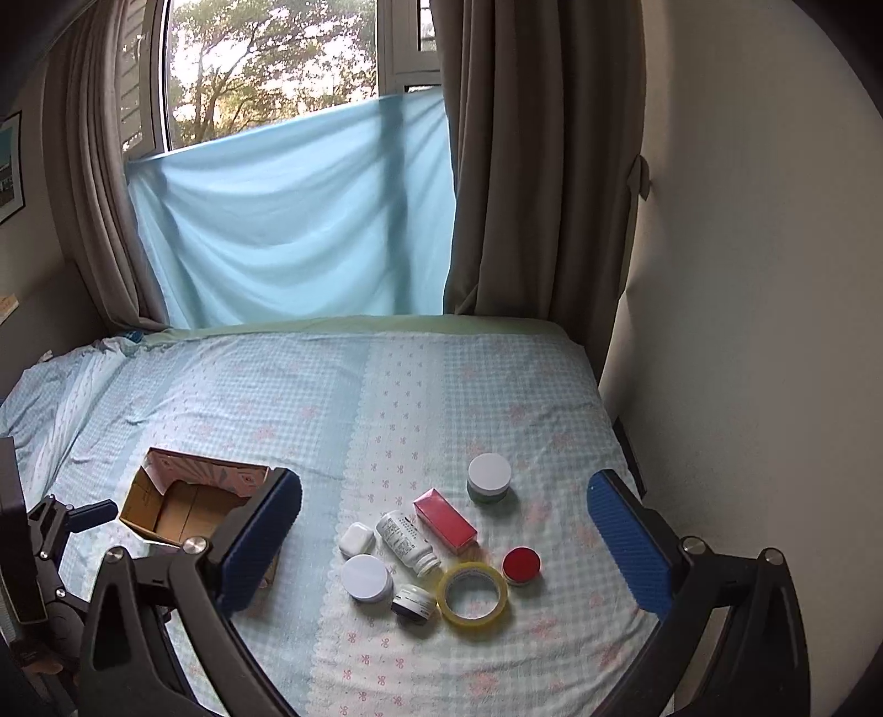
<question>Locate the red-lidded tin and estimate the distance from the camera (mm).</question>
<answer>(520, 564), 380 millimetres</answer>
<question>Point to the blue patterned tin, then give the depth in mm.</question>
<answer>Not in the image</answer>
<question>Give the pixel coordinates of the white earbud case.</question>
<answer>(356, 539)</answer>
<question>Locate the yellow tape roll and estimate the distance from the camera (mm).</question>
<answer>(473, 593), 383 millimetres</answer>
